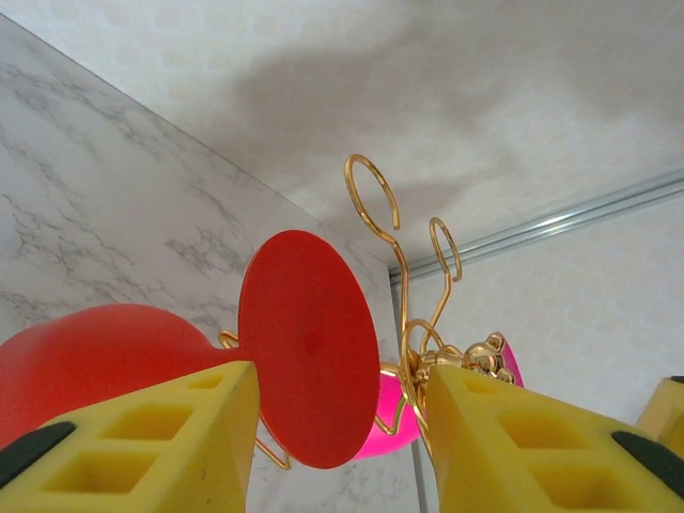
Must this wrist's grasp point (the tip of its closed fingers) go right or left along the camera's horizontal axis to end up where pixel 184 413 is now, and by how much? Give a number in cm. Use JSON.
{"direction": "left", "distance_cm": 2.7}

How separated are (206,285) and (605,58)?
0.539m

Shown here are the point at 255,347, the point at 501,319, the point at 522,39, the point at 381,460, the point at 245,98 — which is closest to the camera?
the point at 255,347

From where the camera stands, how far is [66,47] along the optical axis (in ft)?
1.419

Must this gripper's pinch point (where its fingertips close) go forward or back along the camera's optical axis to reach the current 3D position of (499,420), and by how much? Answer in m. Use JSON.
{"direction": "back", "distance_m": 0.028}

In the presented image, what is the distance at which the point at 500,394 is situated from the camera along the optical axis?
7.5 cm

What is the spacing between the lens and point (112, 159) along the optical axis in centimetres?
44.9

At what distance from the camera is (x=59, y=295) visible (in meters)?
0.361

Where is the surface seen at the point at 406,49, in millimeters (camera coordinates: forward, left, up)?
(459, -73, 226)

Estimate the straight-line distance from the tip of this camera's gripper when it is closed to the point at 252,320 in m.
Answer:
0.033

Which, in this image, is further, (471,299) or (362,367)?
(471,299)

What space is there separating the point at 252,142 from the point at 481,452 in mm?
568

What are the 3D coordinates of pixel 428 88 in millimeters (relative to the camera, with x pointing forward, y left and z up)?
(510, -107, 204)

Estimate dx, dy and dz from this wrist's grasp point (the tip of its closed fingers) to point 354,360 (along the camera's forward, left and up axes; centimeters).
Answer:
(5.6, -0.4, -0.9)

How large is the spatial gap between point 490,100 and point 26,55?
20.27 inches

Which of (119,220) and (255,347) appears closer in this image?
(255,347)

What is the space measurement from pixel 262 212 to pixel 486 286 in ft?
1.644

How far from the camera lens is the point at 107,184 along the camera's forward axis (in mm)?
434

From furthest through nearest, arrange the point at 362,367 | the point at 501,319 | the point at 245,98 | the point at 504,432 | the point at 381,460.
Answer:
the point at 501,319 > the point at 381,460 > the point at 245,98 > the point at 362,367 > the point at 504,432

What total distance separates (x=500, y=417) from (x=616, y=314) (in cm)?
79.7

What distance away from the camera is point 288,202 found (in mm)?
704

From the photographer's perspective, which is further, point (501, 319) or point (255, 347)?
point (501, 319)

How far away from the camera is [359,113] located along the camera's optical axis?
54.1cm

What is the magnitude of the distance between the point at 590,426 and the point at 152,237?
0.468 meters

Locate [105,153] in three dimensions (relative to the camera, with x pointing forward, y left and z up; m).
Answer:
(0.443, 0.251, 0.108)

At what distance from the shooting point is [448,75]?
0.493m

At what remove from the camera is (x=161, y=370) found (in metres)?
0.156
